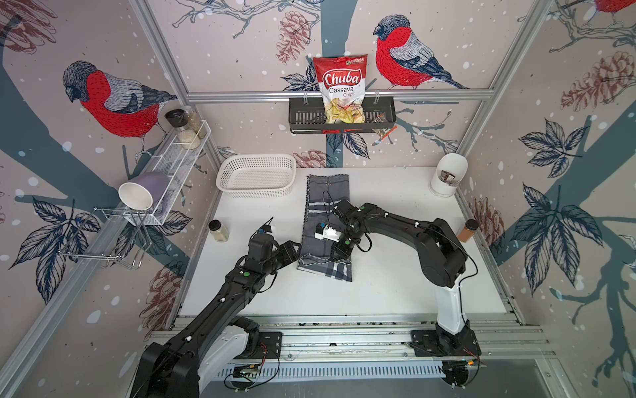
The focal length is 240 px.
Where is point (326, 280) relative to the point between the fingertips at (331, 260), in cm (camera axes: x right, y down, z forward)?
-1.8, 7.2, 0.3
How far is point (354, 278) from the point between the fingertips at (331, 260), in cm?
11.1
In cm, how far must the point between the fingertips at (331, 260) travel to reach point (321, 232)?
12.7
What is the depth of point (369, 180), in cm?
119.8
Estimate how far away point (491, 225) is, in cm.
99.5
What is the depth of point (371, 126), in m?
0.923
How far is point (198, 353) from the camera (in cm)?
43.0
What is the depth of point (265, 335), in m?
0.760
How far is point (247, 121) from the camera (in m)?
1.079
